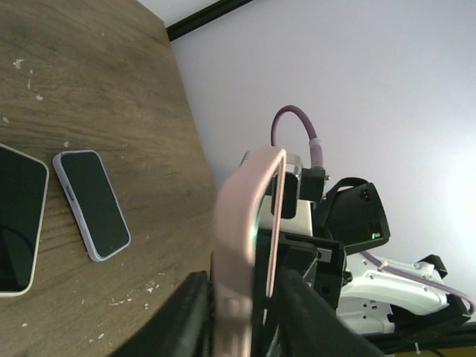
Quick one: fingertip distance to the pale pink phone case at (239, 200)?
3.2 cm
